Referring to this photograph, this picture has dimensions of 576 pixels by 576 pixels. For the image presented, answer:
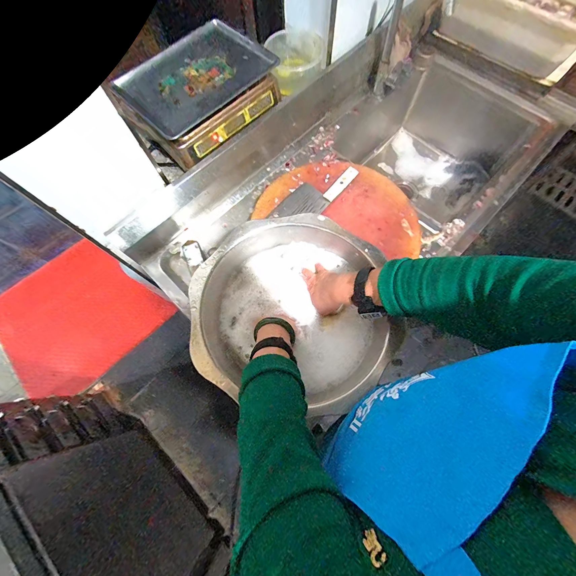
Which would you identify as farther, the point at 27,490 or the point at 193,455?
the point at 193,455

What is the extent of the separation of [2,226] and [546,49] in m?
2.506

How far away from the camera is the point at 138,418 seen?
4.072ft

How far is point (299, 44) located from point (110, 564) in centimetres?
141.5

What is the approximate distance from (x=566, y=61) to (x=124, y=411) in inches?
79.48

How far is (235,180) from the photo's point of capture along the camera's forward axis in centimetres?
73.8

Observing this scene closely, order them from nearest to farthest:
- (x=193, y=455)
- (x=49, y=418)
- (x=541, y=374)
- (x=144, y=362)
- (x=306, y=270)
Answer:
(x=541, y=374), (x=306, y=270), (x=49, y=418), (x=193, y=455), (x=144, y=362)

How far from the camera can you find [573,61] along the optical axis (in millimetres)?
716

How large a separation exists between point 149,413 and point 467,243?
145.1 cm

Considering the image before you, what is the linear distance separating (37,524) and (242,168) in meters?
0.947

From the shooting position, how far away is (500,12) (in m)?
0.742

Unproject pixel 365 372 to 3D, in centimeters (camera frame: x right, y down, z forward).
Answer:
(14.0, 15.3, 48.8)

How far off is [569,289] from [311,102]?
79.0cm

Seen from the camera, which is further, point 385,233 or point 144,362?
point 144,362

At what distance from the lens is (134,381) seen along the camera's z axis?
53.66 inches

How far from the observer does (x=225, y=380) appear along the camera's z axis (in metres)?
0.449

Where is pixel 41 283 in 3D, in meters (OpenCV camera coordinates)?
(-1.651, -0.028, 1.802)

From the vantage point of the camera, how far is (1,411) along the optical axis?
0.848 m

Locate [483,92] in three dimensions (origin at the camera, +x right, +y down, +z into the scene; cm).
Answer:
(62.9, -62.9, 86.2)

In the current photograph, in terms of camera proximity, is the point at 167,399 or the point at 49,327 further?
the point at 49,327

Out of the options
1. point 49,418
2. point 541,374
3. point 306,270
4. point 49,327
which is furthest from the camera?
point 49,327

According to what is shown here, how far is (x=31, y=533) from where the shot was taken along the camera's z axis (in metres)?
0.554

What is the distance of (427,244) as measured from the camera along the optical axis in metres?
0.686
